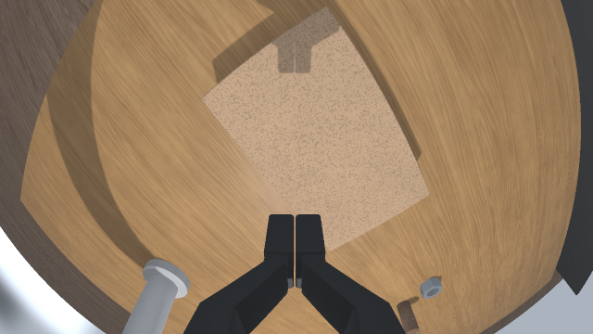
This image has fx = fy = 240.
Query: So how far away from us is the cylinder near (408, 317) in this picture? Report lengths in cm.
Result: 35.8 centimeters
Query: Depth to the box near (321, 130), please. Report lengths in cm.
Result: 19.7 centimeters
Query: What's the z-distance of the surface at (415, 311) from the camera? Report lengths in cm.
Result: 41.9 centimeters
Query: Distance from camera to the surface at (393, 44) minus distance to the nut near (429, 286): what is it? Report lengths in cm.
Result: -14.4 centimeters
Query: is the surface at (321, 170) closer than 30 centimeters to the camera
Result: yes
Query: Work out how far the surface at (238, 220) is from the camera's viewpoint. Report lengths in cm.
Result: 30.2 centimeters
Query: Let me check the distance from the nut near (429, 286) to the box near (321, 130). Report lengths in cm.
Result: 36.8 centimeters
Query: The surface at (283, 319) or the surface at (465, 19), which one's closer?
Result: the surface at (465, 19)
